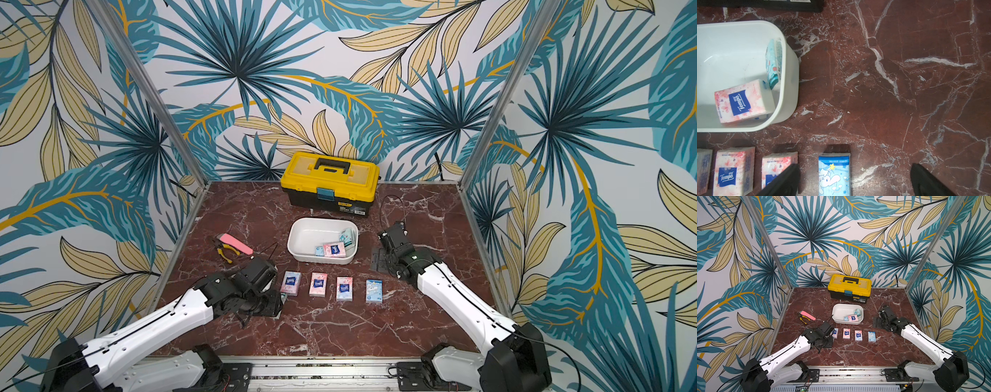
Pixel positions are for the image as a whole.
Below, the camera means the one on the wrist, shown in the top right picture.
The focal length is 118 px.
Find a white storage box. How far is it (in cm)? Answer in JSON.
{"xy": [787, 71], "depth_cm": 18.6}
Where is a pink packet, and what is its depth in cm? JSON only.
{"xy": [742, 103], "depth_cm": 18.4}
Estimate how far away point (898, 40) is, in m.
0.24
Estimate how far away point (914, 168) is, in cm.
9.1
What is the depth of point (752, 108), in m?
0.18
